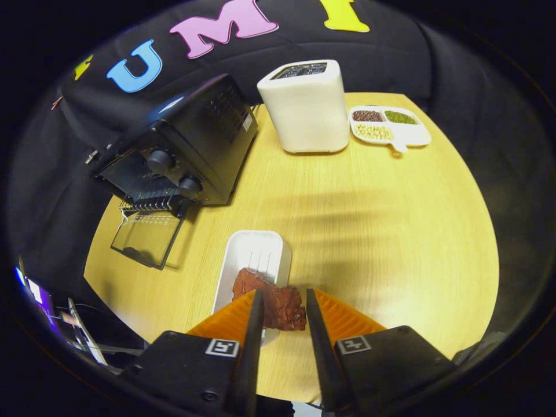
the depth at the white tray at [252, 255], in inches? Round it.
Approx. 9 inches
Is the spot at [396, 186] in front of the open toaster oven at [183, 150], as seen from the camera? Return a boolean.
False
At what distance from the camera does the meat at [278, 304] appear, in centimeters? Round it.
Approx. 14 centimeters
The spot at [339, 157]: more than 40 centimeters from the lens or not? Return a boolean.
False
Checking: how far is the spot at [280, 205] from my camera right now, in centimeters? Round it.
Approx. 29 centimeters
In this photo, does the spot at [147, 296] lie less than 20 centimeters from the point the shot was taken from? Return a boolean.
False
